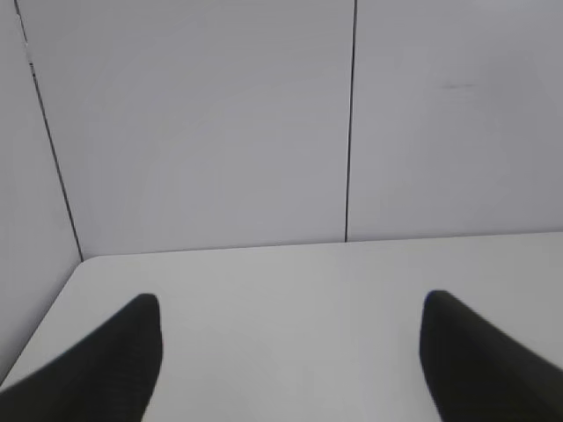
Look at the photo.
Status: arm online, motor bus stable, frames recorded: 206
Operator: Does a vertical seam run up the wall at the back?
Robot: Yes, a thin vertical seam divides the back wall.
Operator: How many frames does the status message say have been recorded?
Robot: 206 frames
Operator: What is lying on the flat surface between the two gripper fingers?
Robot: Nothing is lying there; the surface is empty.
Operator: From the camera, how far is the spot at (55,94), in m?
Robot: 0.587 metres.
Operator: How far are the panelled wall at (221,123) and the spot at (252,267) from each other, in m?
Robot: 0.214 metres.
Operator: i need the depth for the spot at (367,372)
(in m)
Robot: 0.451 metres.
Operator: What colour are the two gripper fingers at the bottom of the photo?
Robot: Black or very dark grey
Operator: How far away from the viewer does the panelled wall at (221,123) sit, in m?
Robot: 0.607 metres.
